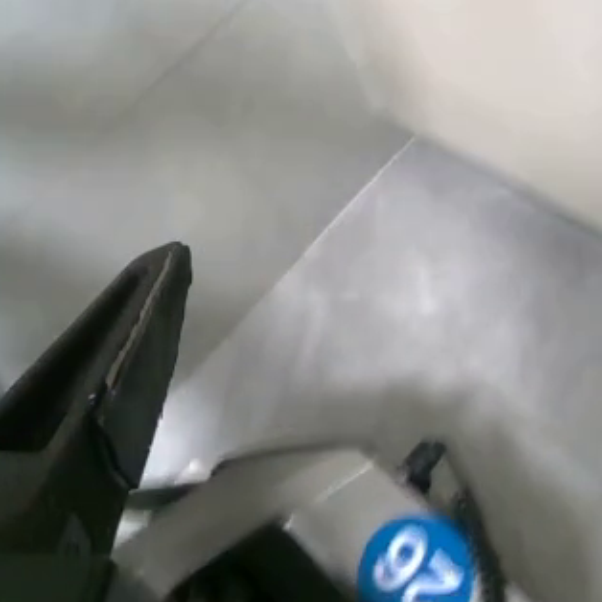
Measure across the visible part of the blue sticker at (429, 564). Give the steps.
Actual size ≈ 9.6 cm
Opposite edges: (361, 564), (472, 564)
Size in pixels = 472 − 361 = 111 px
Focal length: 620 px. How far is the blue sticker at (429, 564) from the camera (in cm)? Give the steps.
Depth = focal length × actual size ÷ size in pixels = 620 × 9.6 ÷ 111 = 53.6 cm
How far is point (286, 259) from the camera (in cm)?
97.3
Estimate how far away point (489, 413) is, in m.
0.80
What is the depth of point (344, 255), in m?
0.97
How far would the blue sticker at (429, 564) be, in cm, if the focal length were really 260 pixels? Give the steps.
Depth = focal length × actual size ÷ size in pixels = 260 × 9.6 ÷ 111 = 22.5 cm
